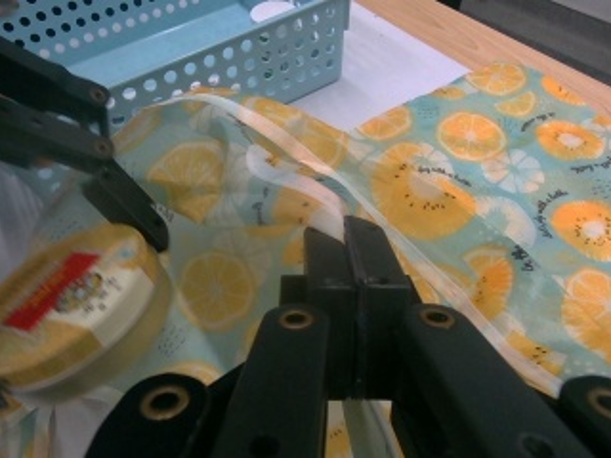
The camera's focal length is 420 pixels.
Which one is farther, camera-wise: the surface at (430,33) or the surface at (12,323)?

Given the surface at (430,33) and the surface at (12,323), the farther one from the lens is the surface at (430,33).

Say the depth of the tin seen at (60,306).

In camera coordinates, the tin seen at (60,306) has a depth of 5.6 inches.

In three-dimensional space, how far apart are the tin seen at (60,306) and the surface at (529,437)?

The 3D distance between the tin seen at (60,306) and the surface at (529,437) comes to 5.7 inches.

does the camera sit more than 10 inches from the surface at (27,304)

No

Which is nearer to the camera, would you say: the surface at (21,422) or the surface at (25,111)?

Comparing how far the surface at (21,422) and the surface at (25,111) are from the camera, the nearer is the surface at (25,111).

Is the surface at (342,226) nearer the camera than the surface at (529,437), or is it the reverse?

The surface at (342,226) and the surface at (529,437) differ in depth, and the closer of them is the surface at (529,437).

Find the distance between the surface at (21,422) and the surface at (25,111).

As the crow flies, the surface at (21,422) to the surface at (25,111) is 6.8 inches.

